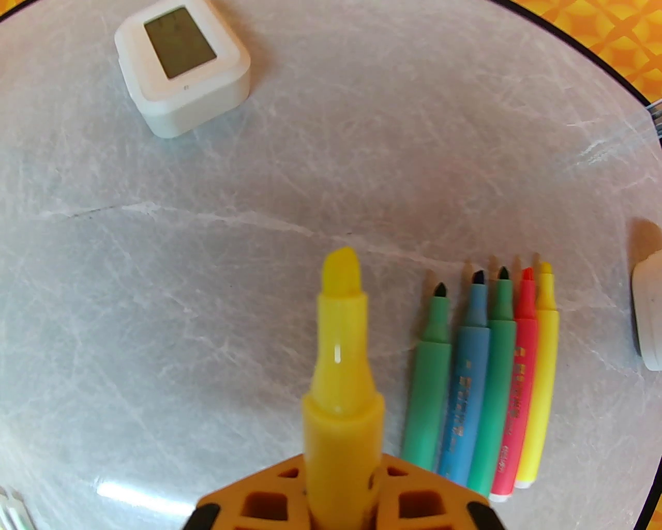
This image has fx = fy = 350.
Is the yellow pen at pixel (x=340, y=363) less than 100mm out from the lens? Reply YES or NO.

YES.

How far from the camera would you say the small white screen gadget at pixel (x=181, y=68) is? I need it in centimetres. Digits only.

11.6

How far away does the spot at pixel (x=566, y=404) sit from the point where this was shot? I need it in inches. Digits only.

6.4

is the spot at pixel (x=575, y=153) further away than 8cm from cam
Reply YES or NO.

YES.

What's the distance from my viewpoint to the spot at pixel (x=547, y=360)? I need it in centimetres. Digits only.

14.5

